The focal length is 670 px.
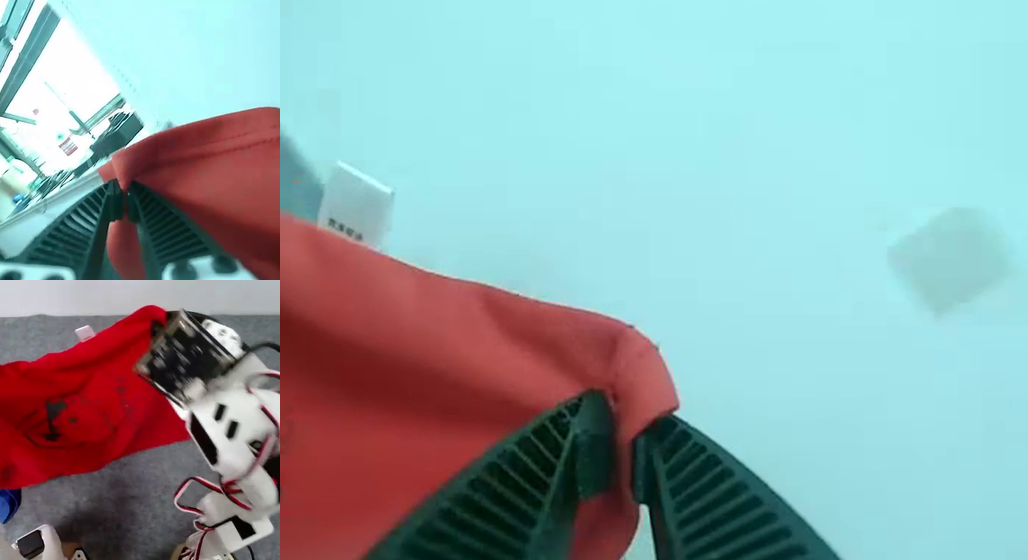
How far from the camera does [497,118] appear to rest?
57.7cm

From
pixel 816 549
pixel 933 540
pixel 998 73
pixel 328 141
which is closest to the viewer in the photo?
pixel 816 549

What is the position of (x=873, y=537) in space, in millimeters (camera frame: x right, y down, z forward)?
(182, 214, 547)

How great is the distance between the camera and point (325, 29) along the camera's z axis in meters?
0.61

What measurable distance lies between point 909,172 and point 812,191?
0.07 m

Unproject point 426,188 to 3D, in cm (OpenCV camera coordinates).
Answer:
(-20.6, -8.2, 61.2)

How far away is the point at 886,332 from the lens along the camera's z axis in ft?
1.71

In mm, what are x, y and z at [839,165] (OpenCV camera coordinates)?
(141, -87, 511)

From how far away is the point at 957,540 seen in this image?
524 millimetres

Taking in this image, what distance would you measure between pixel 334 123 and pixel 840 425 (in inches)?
20.71

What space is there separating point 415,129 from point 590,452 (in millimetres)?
552

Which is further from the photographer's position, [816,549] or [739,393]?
[739,393]

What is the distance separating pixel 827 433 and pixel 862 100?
0.26m

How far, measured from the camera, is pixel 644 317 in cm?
56.8

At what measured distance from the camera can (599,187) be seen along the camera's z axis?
558mm

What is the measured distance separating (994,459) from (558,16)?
19.09 inches

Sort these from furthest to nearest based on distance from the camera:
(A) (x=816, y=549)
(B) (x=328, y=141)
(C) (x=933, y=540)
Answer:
(B) (x=328, y=141), (C) (x=933, y=540), (A) (x=816, y=549)

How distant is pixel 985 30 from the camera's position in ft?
1.55

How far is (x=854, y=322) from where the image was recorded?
1.728 ft

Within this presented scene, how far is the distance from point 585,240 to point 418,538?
0.49 m

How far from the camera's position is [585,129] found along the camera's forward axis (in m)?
0.55

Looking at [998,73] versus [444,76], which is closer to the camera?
[998,73]
